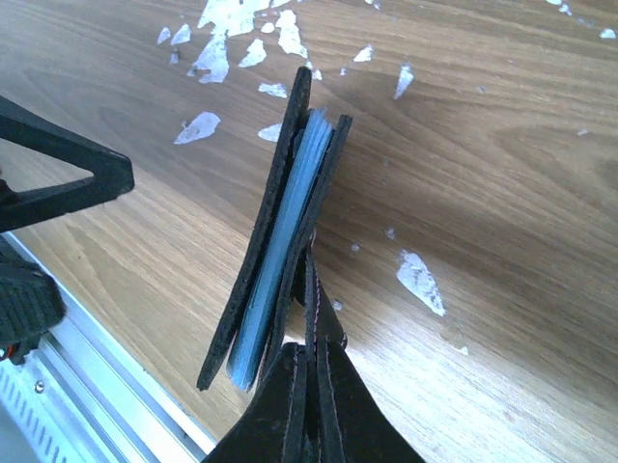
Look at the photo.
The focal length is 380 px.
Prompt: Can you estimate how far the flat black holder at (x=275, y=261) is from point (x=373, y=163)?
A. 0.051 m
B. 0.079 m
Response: B

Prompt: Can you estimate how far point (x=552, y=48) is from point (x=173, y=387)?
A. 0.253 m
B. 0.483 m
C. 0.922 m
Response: A

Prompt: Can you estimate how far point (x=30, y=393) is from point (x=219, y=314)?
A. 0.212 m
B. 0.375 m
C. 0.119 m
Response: A

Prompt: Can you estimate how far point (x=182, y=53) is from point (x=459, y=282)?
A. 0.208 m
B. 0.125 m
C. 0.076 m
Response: A

